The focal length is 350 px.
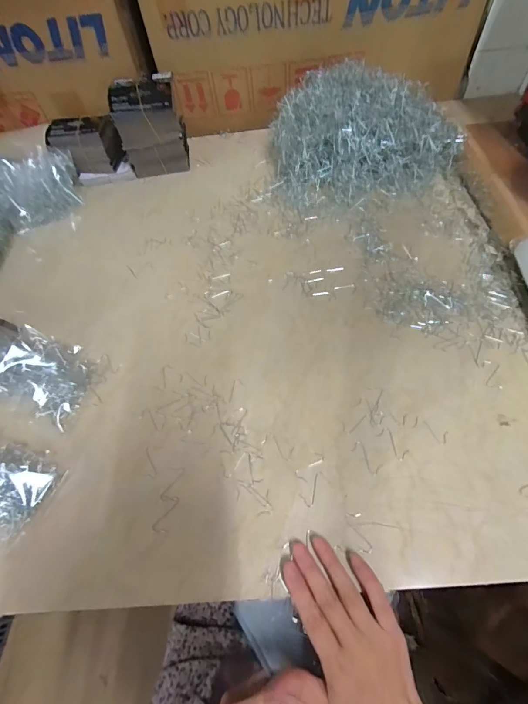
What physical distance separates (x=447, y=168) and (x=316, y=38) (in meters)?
0.314

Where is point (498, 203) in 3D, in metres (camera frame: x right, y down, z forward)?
(0.365, -0.231, 0.539)

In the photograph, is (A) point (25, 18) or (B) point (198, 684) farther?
(A) point (25, 18)

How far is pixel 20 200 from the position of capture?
1.914ft

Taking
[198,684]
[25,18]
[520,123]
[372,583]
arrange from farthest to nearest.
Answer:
[520,123], [25,18], [198,684], [372,583]

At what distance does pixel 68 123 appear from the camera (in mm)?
599

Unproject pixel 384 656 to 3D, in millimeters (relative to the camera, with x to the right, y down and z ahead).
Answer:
(95, 241, 274)

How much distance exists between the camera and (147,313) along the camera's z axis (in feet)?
1.569

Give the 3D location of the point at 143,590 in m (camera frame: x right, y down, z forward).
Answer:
(-0.111, 0.219, 0.318)

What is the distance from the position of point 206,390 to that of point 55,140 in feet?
1.803

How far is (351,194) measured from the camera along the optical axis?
570 millimetres

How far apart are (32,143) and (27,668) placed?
3.842ft

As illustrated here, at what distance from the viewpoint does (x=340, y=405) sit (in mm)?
396

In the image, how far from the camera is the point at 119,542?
1.103ft

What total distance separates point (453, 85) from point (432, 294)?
0.520 metres

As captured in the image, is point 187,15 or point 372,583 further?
point 187,15

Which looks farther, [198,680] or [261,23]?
[261,23]

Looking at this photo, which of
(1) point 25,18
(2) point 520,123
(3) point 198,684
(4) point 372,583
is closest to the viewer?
(4) point 372,583

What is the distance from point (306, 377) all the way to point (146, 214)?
0.408 m

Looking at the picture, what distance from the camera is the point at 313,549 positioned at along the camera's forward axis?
319 mm

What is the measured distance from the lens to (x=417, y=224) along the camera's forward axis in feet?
1.750

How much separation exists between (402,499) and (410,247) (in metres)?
0.355

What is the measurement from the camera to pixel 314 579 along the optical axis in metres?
0.302
